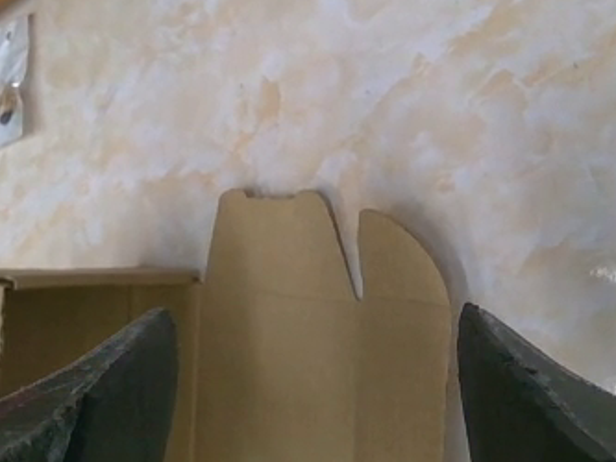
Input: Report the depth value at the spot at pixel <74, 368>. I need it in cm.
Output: 11.0
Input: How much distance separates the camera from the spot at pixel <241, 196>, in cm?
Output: 34.6
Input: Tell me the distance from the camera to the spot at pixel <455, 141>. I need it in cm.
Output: 28.8
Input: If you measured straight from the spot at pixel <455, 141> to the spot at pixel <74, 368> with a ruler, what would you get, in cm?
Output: 20.9
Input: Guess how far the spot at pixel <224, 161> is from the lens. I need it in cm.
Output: 35.7
